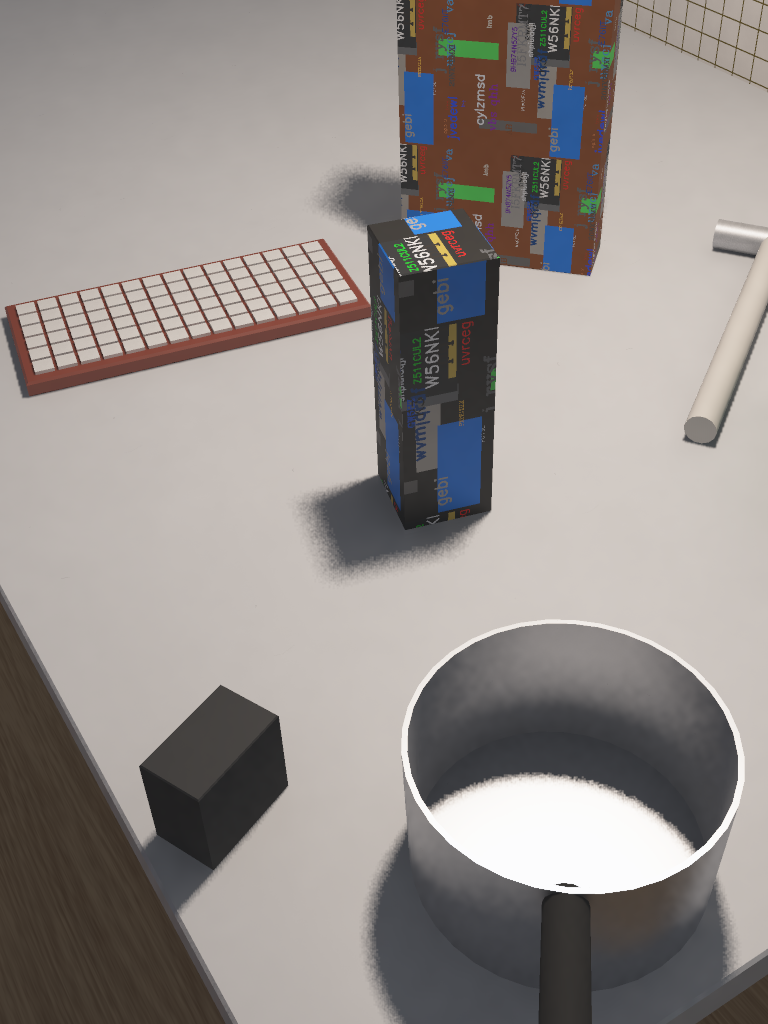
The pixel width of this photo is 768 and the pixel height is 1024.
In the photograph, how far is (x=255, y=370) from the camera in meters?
1.04

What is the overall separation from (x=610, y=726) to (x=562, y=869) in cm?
9.4

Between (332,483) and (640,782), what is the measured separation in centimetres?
33.4

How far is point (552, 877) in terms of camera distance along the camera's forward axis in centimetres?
66.6

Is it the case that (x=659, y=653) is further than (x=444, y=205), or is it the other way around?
(x=444, y=205)

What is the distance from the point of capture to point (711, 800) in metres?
0.66

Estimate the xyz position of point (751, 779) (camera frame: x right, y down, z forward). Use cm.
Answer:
(21.2, 15.4, 71.4)

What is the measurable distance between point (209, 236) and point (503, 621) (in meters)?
0.58

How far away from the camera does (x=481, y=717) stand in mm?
716

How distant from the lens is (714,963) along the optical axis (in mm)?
631

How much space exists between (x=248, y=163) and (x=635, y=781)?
86.5 cm

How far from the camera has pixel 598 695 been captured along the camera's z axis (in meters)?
0.71

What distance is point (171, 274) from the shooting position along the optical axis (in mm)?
1128

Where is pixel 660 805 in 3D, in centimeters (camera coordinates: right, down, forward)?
(15.6, 16.6, 69.8)

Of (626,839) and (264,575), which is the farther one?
(264,575)

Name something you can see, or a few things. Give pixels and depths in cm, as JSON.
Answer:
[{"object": "pot", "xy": [568, 802], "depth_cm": 70.2}]

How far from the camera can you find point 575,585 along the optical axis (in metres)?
0.84

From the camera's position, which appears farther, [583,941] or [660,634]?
[660,634]
